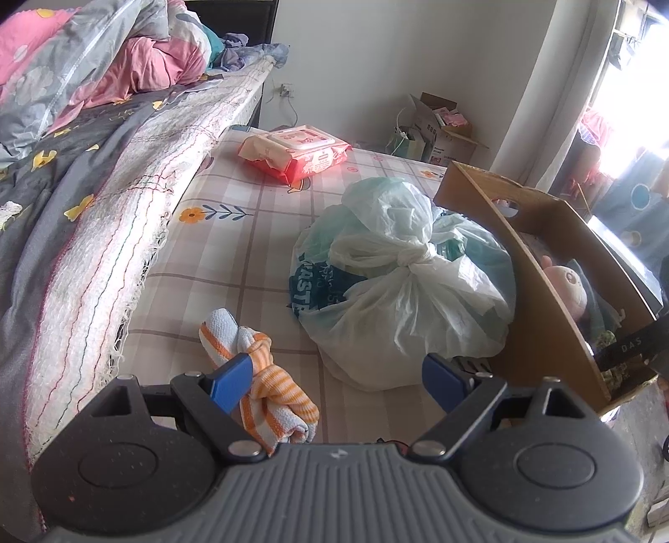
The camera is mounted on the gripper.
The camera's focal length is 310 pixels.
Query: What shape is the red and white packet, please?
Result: Roughly rectangular, like a soft block
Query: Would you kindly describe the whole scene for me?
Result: A black gripper with blue pads is held over a checked sheet in a room with pale walls and bright light coming from the right. Several items rest on the sheet, and an open cardboard box with assorted things inside stands on the right. On the left there is a bed with dark floral bedding and a pile of colourful fabrics.
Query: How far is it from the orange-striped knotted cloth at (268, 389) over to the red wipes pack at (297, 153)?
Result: 0.383 m.
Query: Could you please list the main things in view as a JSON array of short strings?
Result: ["tied plastic bag", "striped cloth item", "red and white packet", "open cardboard box with items inside", "smaller cardboard box", "checked sheet", "woven white textile with coloured lines", "dark floral bedding", "black gripper with blue pads"]
